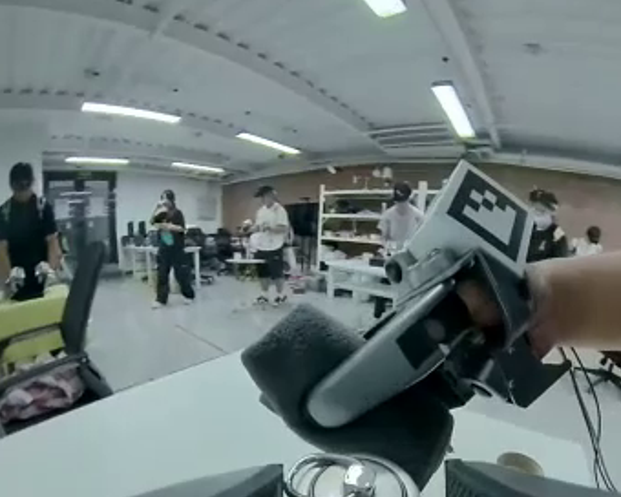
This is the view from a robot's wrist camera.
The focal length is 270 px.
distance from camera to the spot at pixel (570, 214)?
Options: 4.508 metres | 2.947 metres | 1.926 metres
2.947 metres

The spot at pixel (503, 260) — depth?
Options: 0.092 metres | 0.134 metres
0.134 metres

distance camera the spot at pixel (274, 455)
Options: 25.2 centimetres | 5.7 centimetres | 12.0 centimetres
25.2 centimetres

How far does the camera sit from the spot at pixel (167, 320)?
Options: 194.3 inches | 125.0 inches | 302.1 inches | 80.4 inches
125.0 inches

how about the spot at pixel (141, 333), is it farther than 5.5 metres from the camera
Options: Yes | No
No

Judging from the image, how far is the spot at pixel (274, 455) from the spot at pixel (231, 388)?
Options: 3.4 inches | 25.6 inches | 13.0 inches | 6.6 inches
6.6 inches

